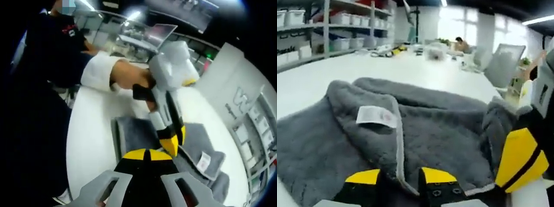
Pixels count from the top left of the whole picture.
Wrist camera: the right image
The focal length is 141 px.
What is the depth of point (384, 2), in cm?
396.2
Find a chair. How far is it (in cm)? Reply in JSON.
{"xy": [501, 65], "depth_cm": 84.0}
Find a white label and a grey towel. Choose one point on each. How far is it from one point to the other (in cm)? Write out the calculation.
White label: at (377, 116), depth ≈ 17.8 cm
Grey towel: at (436, 129), depth ≈ 19.7 cm
Difference across the image ≈ 8.3 cm
Depth difference = 19.7 - 17.8 = 1.9 cm
Straight-line distance = sqrt(difference across the image^2 + depth difference^2) = sqrt(8.3^2 + 1.9^2) = 8.5 cm
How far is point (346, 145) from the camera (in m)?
0.161
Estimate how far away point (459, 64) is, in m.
0.865
